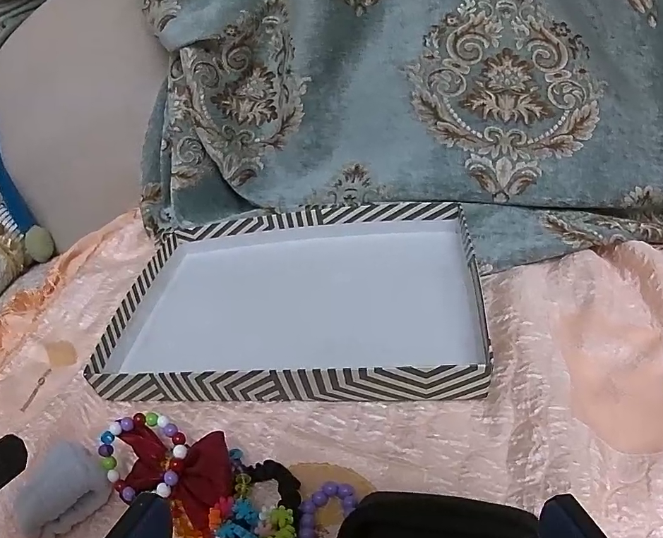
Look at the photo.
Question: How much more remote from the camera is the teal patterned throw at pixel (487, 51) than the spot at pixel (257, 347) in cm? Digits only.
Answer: 6.3

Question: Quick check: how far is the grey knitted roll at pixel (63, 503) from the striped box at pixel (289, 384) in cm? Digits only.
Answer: 18.4

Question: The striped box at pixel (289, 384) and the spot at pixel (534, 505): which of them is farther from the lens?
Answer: striped box at pixel (289, 384)

